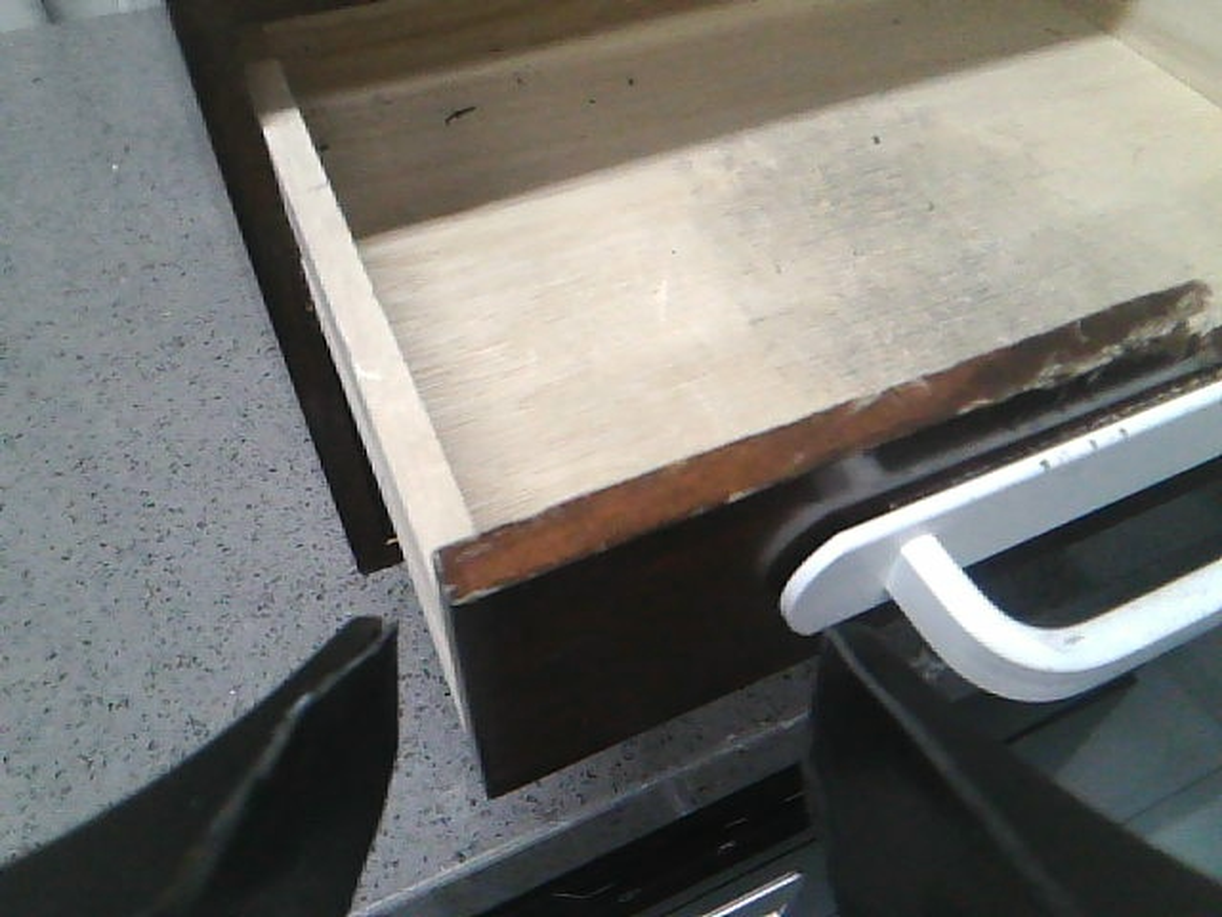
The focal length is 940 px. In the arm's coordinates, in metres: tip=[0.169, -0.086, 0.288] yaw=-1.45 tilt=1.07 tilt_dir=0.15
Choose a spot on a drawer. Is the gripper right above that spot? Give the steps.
Drawer: at (631, 612)
Where the gripper would land: (610, 878)
Offset right in the image ≈ 0.003 m
Offset up in the image ≈ 0.023 m
Image right, in the arm's axes = (cos(yaw), sin(yaw)) = (cos(-1.45), sin(-1.45)) = (0.121, -0.993)
Image up, in the arm's axes = (-sin(yaw), cos(yaw)) = (0.993, 0.121)
Move = offset right · image right + offset up · image up = 0.003 · (0.121, -0.993) + 0.023 · (0.993, 0.121) = (0.023, 0.000) m
Goal = tip + move = (0.169, -0.086) + (0.023, 0.000) = (0.192, -0.086) m
Length of the move = √(0.023² + 0.000²) = 0.023 m
Lined up (within 0.02 m)? 0.023 ≥ 0.02, so no
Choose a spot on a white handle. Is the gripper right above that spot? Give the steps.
White handle: at (1045, 656)
Where the gripper would land: (610, 878)
Offset right in the image ≈ 0.068 m
Offset up in the image ≈ 0.018 m
Image right, in the arm's axes = (cos(yaw), sin(yaw)) = (cos(-1.45), sin(-1.45)) = (0.121, -0.993)
Image up, in the arm's axes = (-sin(yaw), cos(yaw)) = (0.993, 0.121)
Move = offset right · image right + offset up · image up = 0.068 · (0.121, -0.993) + 0.018 · (0.993, 0.121) = (0.026, -0.065) m
Goal = tip + move = (0.169, -0.086) + (0.026, -0.065) = (0.195, -0.151) m
Length of the move = √(0.026² + (-0.065)²) = 0.070 m
Lined up (within 0.02 m)? 0.070 ≥ 0.02, so no
